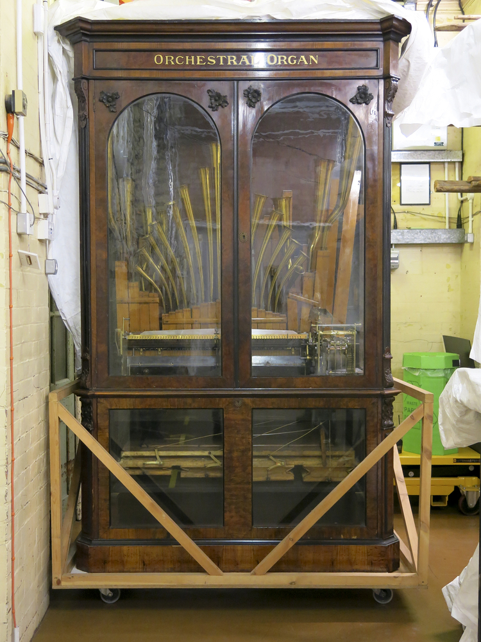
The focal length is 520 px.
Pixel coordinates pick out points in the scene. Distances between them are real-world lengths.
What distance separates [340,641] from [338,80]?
2.40m

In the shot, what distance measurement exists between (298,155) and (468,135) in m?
2.02

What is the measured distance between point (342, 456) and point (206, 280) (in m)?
1.04

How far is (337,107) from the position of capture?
7.75 ft

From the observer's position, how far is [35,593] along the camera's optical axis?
2219mm

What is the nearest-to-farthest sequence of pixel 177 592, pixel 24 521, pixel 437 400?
1. pixel 24 521
2. pixel 177 592
3. pixel 437 400

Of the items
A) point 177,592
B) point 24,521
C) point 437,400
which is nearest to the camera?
point 24,521

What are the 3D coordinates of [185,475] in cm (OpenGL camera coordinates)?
(-26, -72, -242)

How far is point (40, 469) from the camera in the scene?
232 centimetres

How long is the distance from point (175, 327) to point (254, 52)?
1283 mm

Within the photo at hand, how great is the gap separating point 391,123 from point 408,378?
192cm

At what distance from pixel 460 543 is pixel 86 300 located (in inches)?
97.1

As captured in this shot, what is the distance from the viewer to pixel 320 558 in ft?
7.74

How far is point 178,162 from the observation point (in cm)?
242

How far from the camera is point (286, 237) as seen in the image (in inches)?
95.7

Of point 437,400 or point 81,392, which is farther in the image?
point 437,400

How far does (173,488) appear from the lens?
2.43 meters

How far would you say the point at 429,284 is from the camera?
3.91 metres

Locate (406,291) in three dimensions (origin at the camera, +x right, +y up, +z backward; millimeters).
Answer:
(1247, 224, -3904)

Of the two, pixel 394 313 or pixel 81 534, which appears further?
pixel 394 313

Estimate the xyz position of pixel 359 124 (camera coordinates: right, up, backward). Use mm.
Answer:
(540, 889, -2355)

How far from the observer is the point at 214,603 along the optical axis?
2.40 meters
